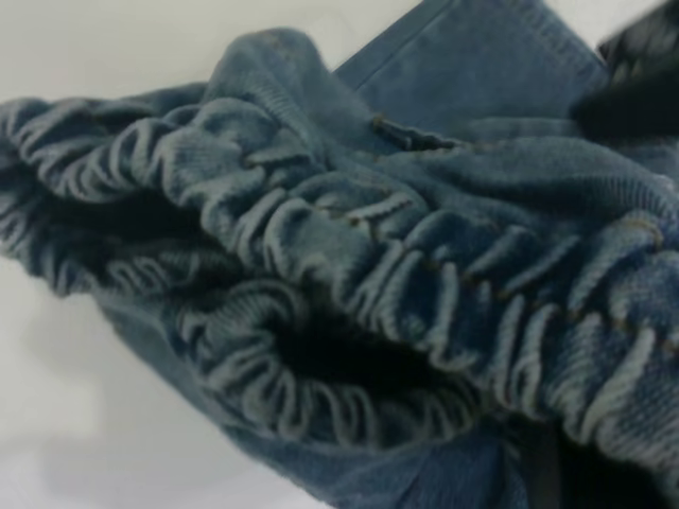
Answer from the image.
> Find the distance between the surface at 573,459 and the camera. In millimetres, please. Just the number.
92
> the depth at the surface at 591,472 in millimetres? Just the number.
89
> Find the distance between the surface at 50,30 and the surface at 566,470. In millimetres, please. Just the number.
333
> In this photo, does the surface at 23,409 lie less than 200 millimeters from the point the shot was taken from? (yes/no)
no
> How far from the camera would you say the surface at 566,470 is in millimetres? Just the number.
90
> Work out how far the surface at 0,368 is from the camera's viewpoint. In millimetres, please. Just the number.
361
